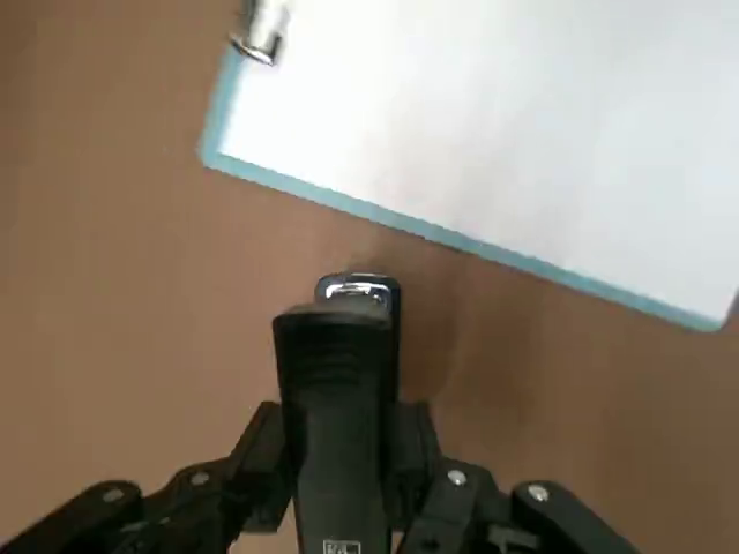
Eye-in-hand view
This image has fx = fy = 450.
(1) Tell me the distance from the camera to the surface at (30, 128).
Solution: I'd estimate 26.0 centimeters.
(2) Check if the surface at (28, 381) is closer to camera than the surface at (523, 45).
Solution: No.
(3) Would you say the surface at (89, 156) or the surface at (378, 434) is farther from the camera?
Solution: the surface at (89, 156)
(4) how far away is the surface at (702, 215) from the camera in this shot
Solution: It's 24.1 centimeters away.
